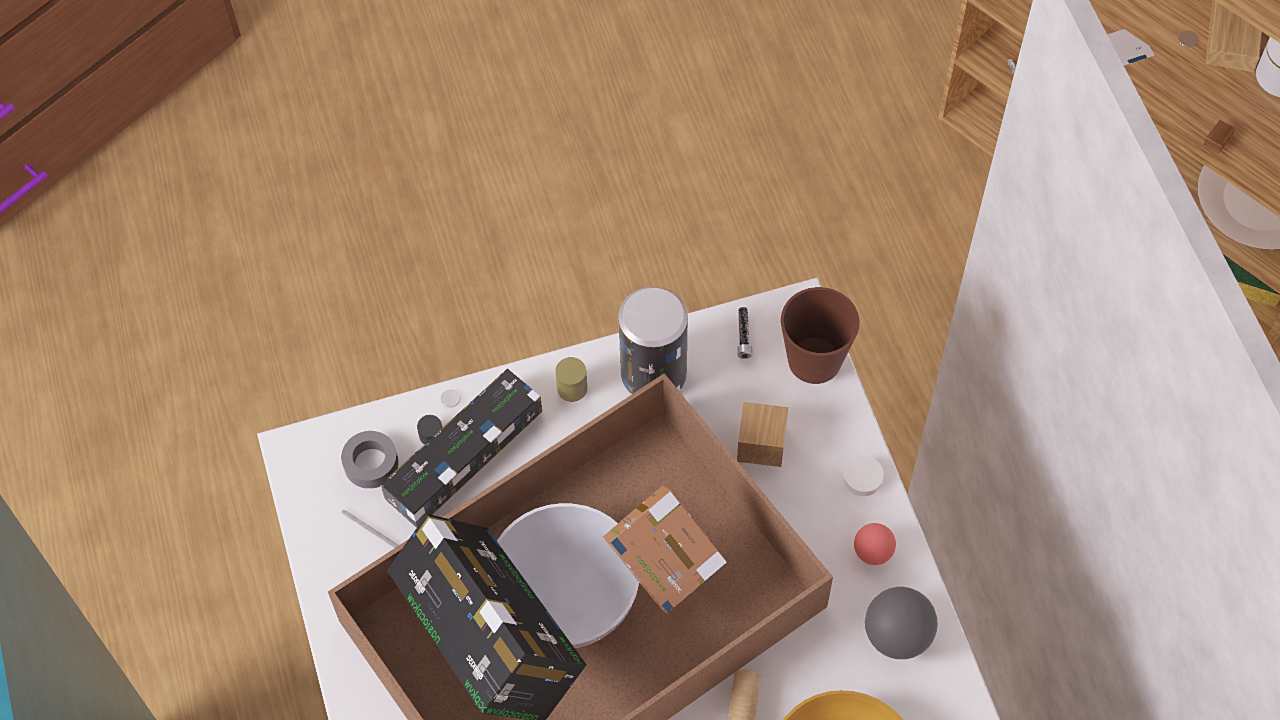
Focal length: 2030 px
If you stretched a string from point 623,281 straight to the cylinder seen at 571,379, how long would it be? (in feet)
3.0 feet
Which object lies further away from the lens, the bolt seen at 744,335 or point 351,104?
Point 351,104
checking depth order, the cylinder seen at 571,379 or point 623,281 nearer the camera?
The cylinder seen at 571,379
Tell me how far into the scene the ball seen at 875,544 sits, measured from the camera. (in feet)
6.3 feet
How far away from the viewer does point 892,627 sit? (in feet)
6.0 feet
Please compare point 59,65 and point 727,526 and say which is nearer to the camera.
Point 727,526
I'm checking: point 555,616 further than 10 feet from the camera? Yes or no?
No
Tell me the distance from the camera to point 281,556. (in feet)
8.9 feet
